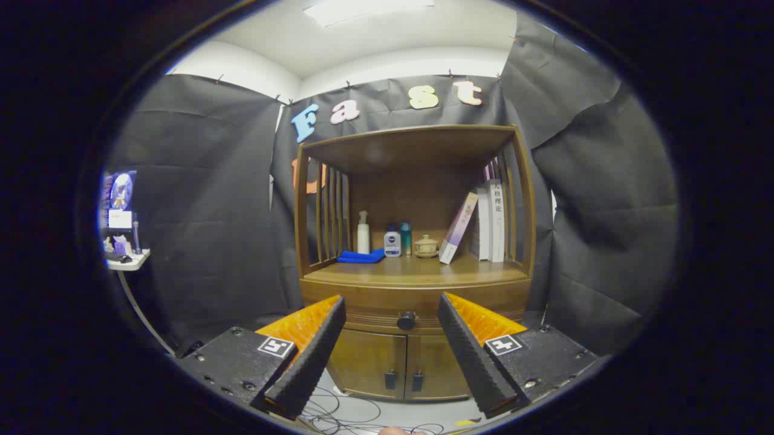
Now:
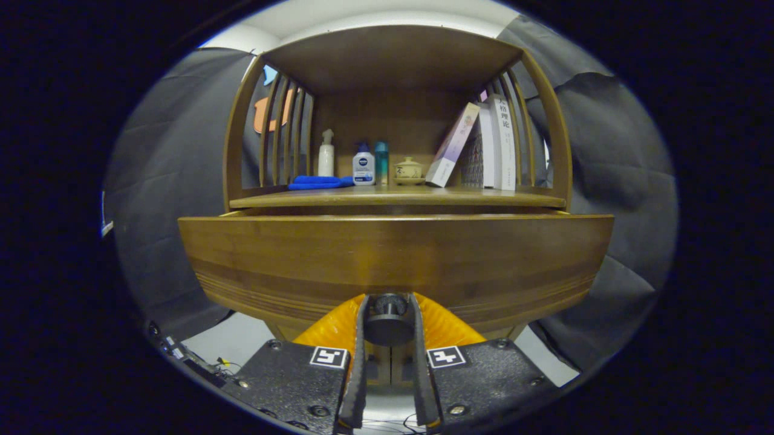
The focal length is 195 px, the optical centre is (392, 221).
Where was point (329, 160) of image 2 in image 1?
[366, 237]
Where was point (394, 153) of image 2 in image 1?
[415, 230]
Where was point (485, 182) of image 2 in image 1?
[481, 257]
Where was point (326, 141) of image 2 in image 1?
[363, 220]
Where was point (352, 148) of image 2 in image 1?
[382, 226]
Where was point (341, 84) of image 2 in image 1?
[369, 168]
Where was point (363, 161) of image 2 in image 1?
[391, 238]
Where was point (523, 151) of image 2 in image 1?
[510, 232]
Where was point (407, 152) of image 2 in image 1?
[425, 227]
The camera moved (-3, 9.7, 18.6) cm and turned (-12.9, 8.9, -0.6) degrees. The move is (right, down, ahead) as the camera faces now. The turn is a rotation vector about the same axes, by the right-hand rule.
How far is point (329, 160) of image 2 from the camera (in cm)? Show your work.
Match in image 1: (366, 237)
Lens distortion: too large to triangulate
Estimated depth ≈ 50.9 cm
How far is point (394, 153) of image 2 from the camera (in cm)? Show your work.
Match in image 1: (415, 230)
Lens distortion: too large to triangulate
Estimated depth ≈ 53.6 cm
